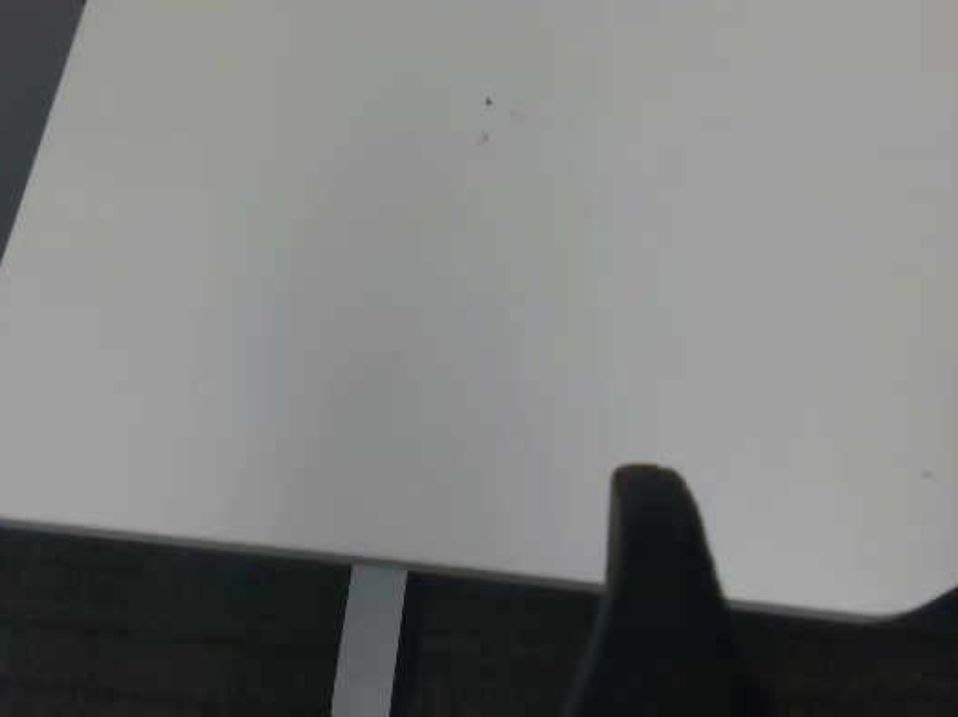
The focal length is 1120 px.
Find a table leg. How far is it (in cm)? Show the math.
Location: (364, 684)
Opposite edges: (342, 639), (397, 647)
Size in the image = √((397 - 342)² + (647 - 639)²) = 56 px
Real size ≈ 6.0 cm
Depth = focal length · real size / size in the image = 1120 · 6.0 / 56 = 120.0 cm
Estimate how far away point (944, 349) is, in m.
0.50
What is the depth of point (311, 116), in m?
0.56
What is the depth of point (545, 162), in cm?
54.5
